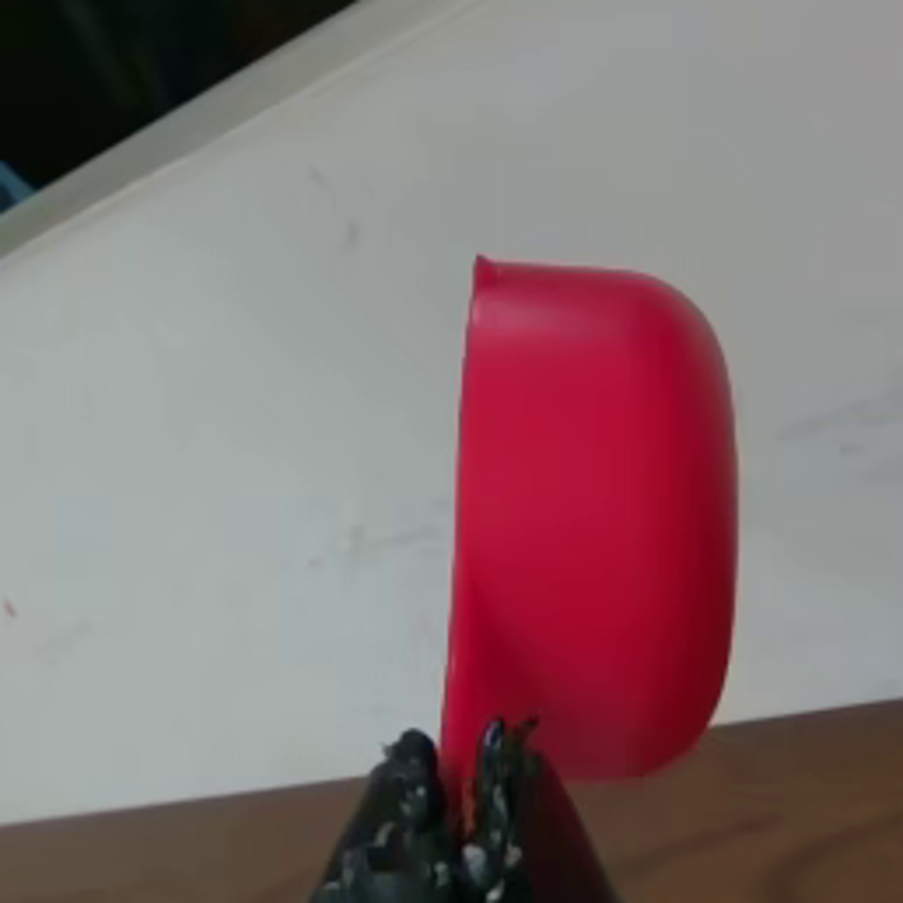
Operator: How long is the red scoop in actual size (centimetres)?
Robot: 5 centimeters
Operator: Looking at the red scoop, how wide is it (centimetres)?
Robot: 3 centimeters
